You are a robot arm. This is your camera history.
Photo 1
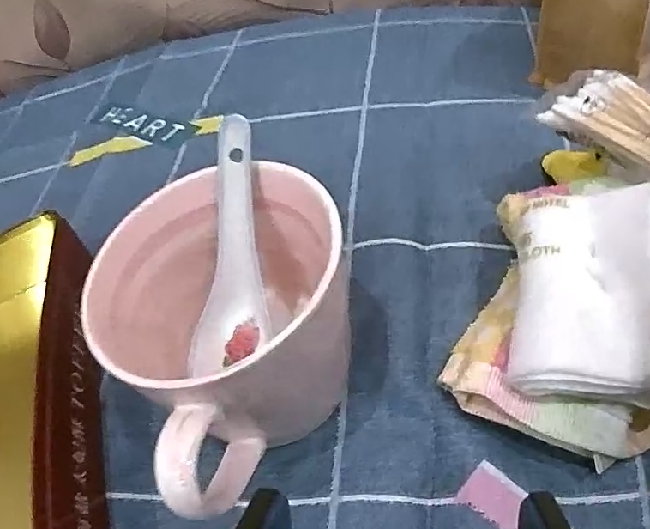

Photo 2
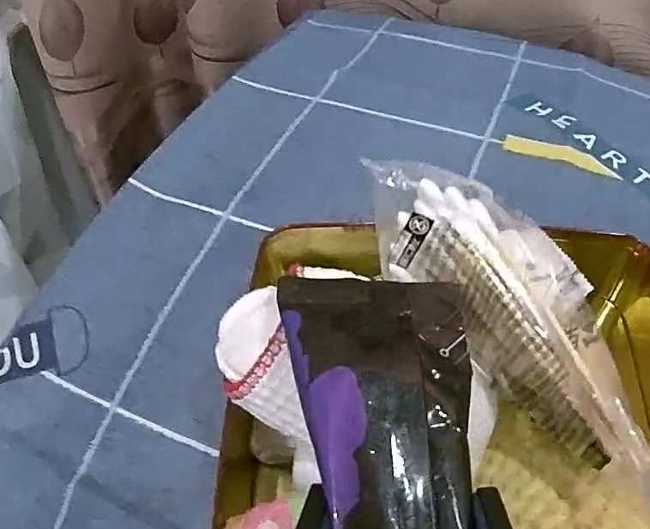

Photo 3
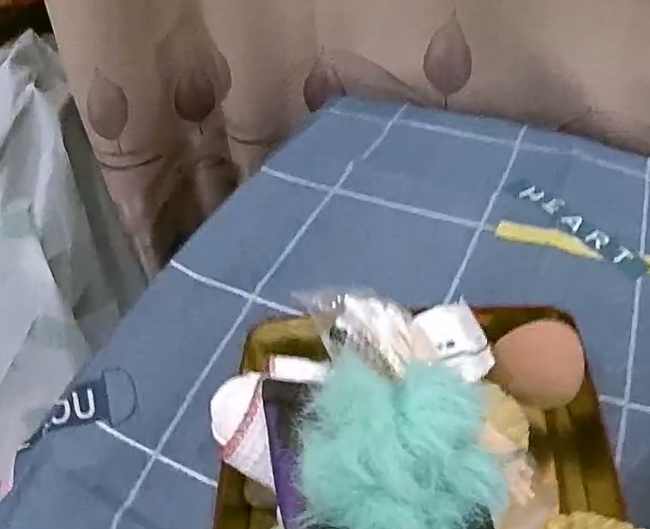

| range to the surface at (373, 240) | 38.5 cm |
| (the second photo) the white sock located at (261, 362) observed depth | 14.6 cm |
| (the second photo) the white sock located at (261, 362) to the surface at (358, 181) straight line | 18.5 cm |
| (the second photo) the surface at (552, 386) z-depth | 12.8 cm |
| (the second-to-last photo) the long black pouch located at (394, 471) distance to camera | 10.1 cm |
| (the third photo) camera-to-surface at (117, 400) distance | 30.8 cm |
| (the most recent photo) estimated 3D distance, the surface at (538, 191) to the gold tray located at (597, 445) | 25.1 cm |
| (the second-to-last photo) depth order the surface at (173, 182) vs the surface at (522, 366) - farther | the surface at (173, 182) |
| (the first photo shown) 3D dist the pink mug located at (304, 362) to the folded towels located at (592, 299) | 10.2 cm |
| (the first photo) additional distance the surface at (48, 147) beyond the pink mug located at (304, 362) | 24.5 cm |
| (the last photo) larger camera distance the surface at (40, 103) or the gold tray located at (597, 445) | the surface at (40, 103) |
